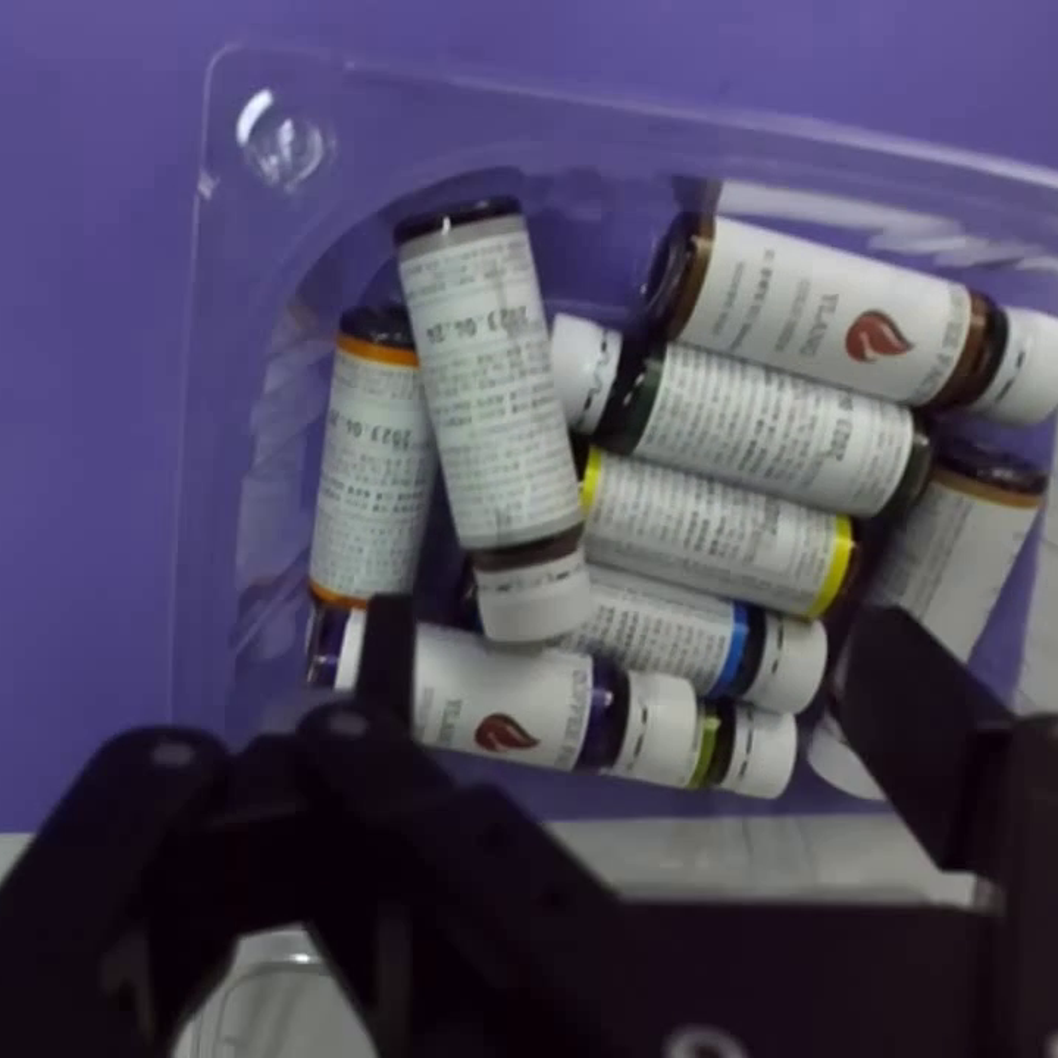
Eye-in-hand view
**will need to grip the label at (x=466, y=266), how wide is it
(in mm) Answer in a sentence.**
The physical width of the label at (x=466, y=266) comes out to 22 millimetres.

**I'd like the real length of the label at (x=466, y=266), please. (in mm) Answer in a sentence.**
The length of the label at (x=466, y=266) is about 54 millimetres.

